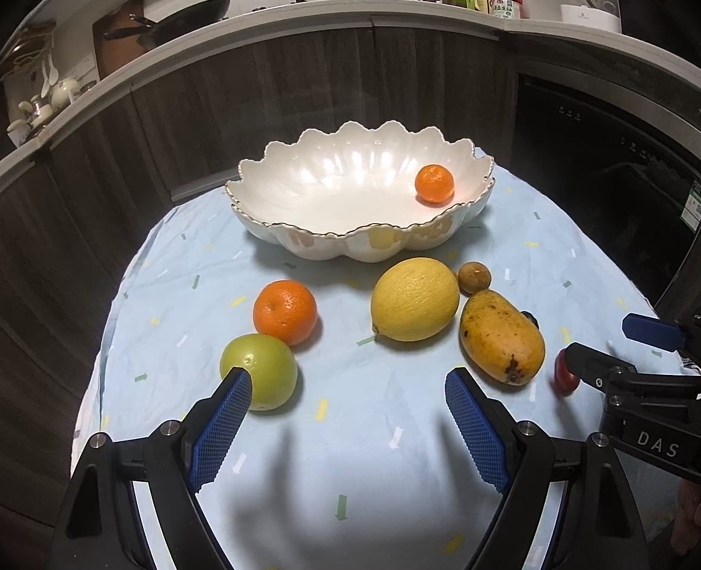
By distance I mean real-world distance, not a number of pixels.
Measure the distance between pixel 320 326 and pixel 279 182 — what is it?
0.707ft

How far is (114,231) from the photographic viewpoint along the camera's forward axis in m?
0.629

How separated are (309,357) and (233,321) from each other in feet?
0.246

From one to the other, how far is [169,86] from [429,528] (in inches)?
31.92

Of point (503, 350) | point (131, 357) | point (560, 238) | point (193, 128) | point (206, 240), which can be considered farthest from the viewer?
point (193, 128)

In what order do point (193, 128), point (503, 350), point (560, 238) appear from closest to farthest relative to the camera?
point (503, 350)
point (560, 238)
point (193, 128)

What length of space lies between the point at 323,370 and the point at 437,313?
8.2 centimetres

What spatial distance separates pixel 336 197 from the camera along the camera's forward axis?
0.341m

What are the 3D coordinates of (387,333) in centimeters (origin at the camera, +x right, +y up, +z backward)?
(2.4, -3.0, -17.5)

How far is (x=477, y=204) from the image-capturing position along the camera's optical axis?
21.5cm

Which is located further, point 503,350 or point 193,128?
point 193,128

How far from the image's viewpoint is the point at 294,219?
0.309m

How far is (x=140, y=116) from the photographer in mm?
451

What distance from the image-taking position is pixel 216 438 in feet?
0.243

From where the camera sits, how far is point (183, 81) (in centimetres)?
43.5

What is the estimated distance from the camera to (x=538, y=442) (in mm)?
60

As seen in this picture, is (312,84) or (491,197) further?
(312,84)

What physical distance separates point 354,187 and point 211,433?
335 millimetres

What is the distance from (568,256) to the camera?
0.226m

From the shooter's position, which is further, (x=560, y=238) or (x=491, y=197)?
(x=491, y=197)

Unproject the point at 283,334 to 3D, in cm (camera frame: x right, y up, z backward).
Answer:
(-4.4, -3.2, -17.9)

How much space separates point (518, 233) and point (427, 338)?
0.170m

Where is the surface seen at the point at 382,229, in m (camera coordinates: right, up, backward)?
(0.020, 0.036, -0.178)
